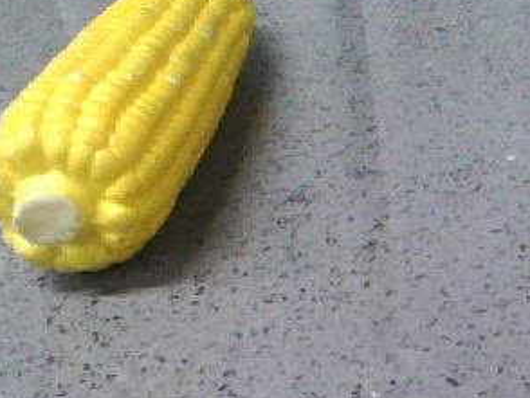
### How wide is the corn @ column 82, row 171 where the fingers would close on it?
Approx. 0.050 m

### Depth reading at the corn @ column 82, row 171?
Approx. 0.214 m

